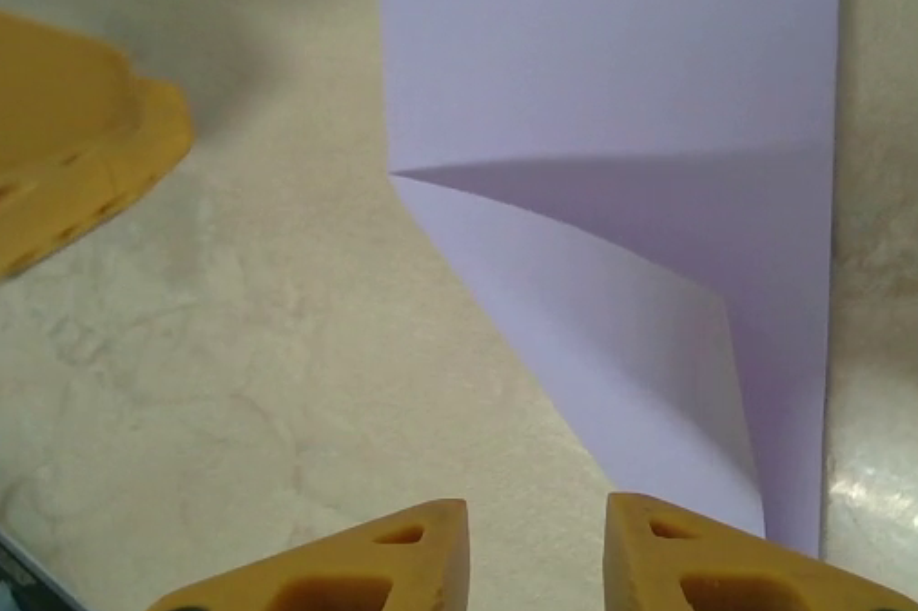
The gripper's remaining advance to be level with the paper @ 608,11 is 7 cm.
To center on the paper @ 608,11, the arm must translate right.
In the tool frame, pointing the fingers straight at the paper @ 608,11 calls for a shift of 1 cm right and 6 cm up.
